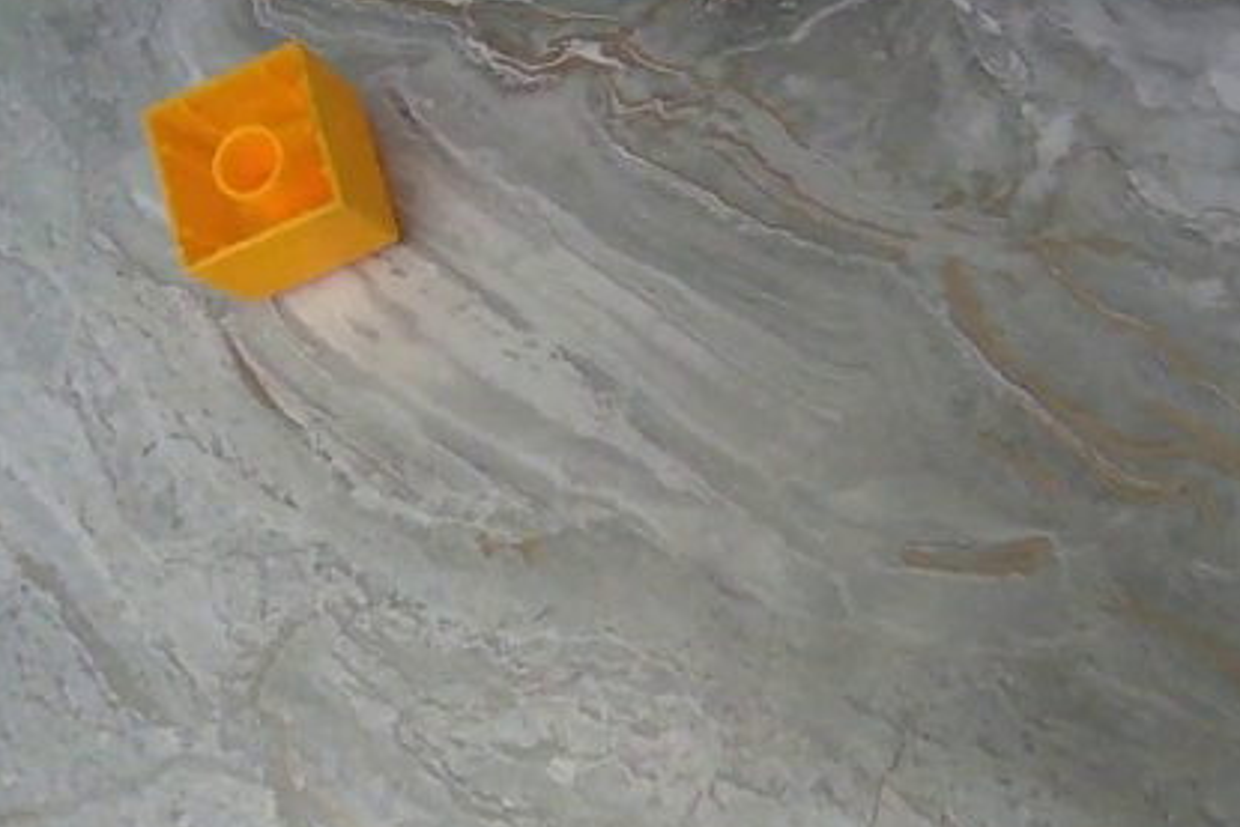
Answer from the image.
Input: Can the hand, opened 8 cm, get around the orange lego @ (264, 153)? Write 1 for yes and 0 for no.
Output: 1
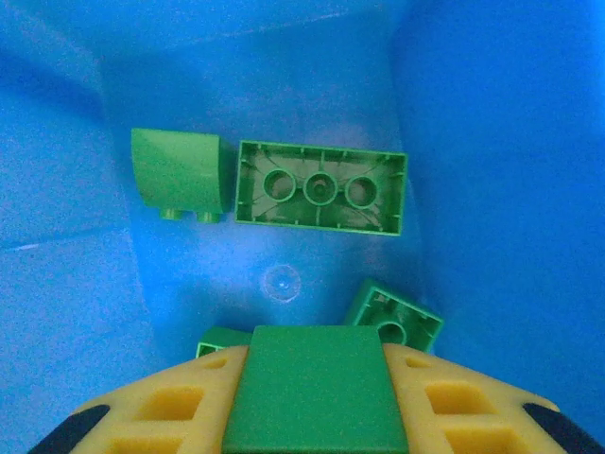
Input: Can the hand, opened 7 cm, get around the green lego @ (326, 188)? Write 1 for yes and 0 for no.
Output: 1
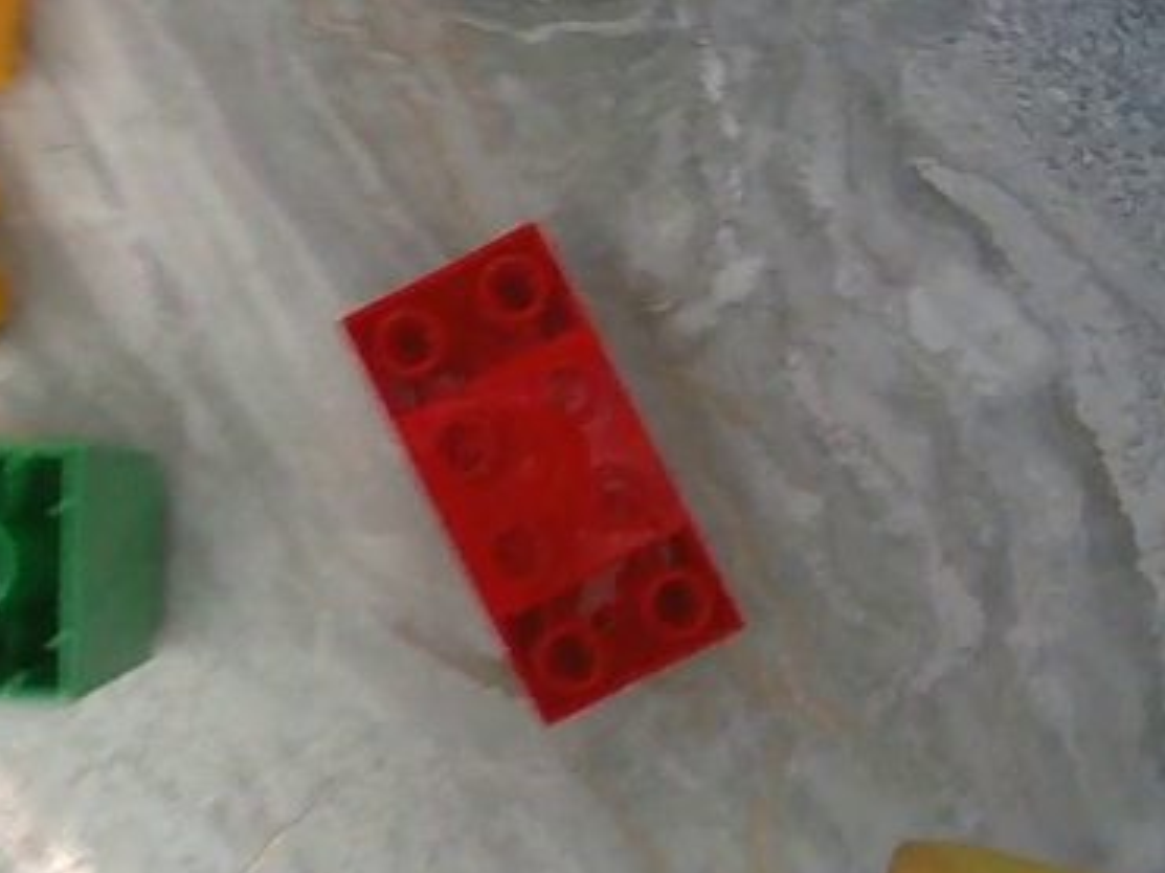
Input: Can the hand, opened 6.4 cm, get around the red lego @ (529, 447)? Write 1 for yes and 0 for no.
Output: 1
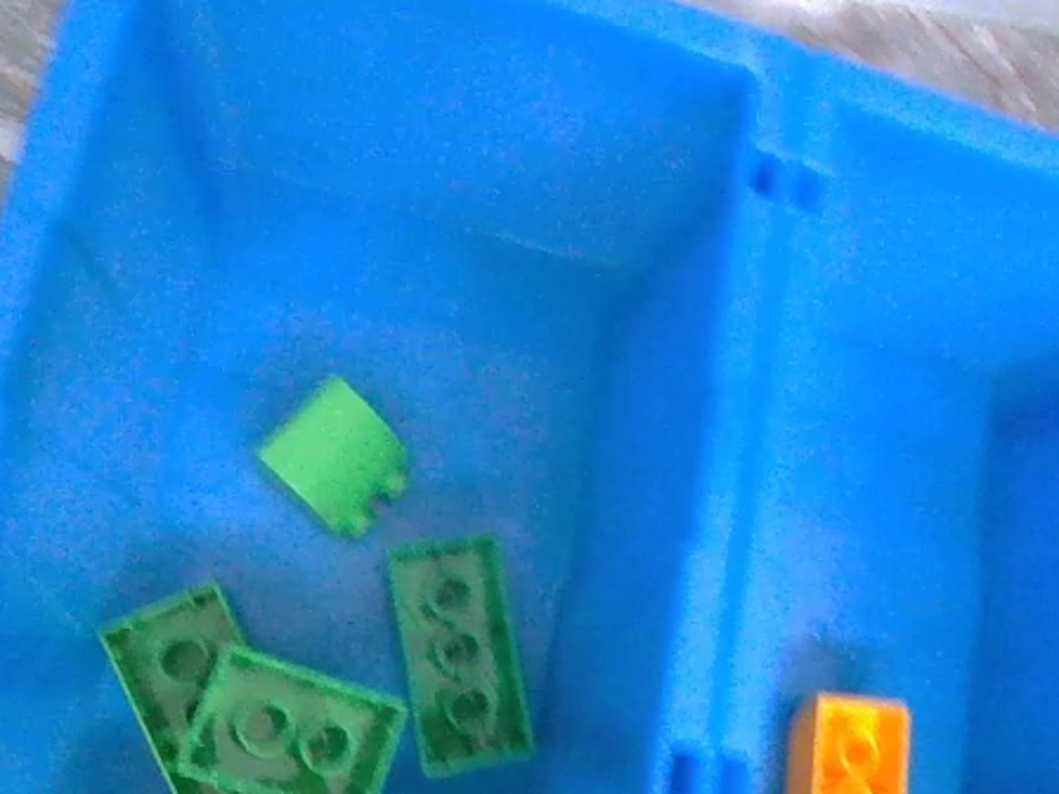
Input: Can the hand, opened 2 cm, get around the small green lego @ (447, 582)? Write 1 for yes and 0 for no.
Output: 0
